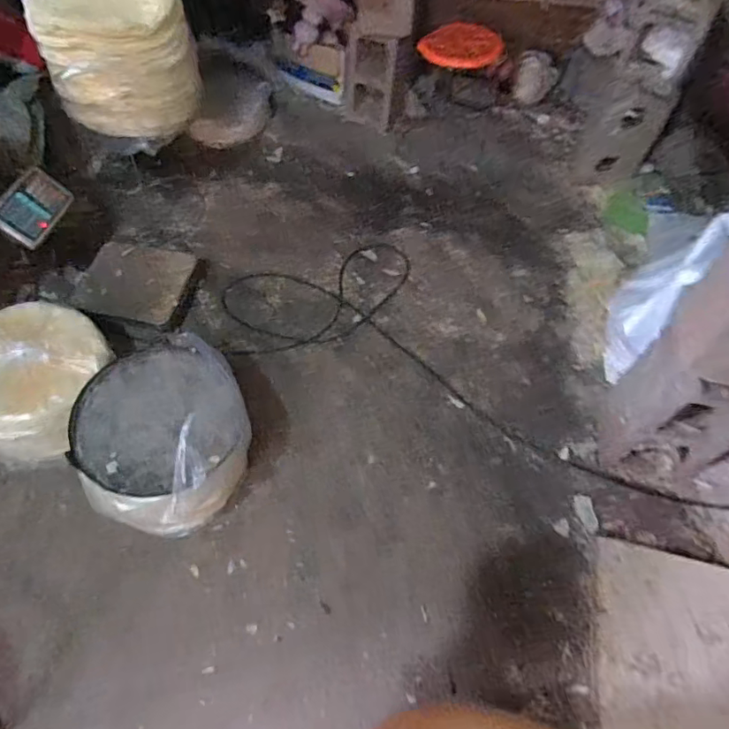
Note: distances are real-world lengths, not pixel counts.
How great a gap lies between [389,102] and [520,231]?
731 mm

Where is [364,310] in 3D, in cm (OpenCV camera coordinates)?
(-1.1, -17.1, 171.2)

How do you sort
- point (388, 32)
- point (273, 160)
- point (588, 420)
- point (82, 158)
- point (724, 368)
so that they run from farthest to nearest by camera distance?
point (273, 160), point (388, 32), point (82, 158), point (588, 420), point (724, 368)

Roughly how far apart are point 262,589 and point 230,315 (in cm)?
83.8

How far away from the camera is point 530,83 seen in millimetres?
2266

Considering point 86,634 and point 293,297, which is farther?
point 293,297

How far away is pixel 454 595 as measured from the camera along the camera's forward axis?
1276mm

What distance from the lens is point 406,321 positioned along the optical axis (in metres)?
1.695

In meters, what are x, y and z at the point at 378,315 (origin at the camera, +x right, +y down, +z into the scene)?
(0.034, -0.156, 1.708)

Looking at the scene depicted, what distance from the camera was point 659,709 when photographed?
113.7 cm

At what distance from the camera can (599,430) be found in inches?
58.52

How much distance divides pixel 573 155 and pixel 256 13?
132.4cm

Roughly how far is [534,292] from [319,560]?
1.049 meters

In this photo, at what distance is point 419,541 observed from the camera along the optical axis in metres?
1.341

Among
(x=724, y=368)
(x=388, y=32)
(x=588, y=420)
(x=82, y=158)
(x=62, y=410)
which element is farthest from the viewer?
(x=388, y=32)

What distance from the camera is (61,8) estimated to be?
1232mm

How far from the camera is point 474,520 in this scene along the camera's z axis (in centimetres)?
137.9

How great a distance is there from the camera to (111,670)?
1.094m

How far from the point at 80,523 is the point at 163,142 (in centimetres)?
110.0

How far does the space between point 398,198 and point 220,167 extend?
681 millimetres

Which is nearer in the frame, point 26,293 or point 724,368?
point 724,368

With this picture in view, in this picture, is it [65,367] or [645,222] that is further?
[645,222]

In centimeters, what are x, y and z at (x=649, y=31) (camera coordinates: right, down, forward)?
(81.1, -97.0, 168.2)
